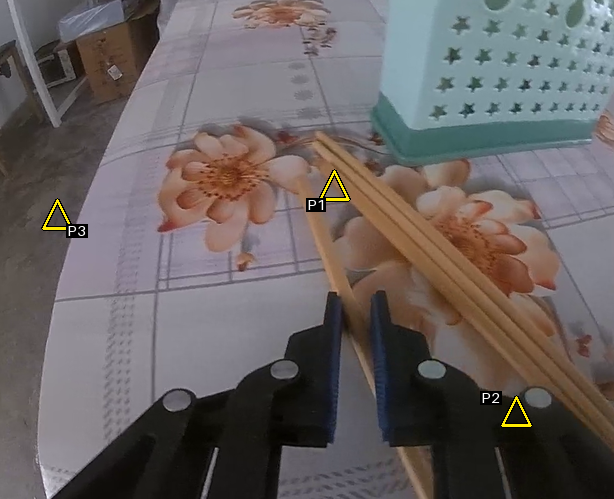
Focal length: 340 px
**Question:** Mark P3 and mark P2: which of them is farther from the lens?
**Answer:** Mark P3

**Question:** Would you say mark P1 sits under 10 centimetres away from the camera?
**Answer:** No

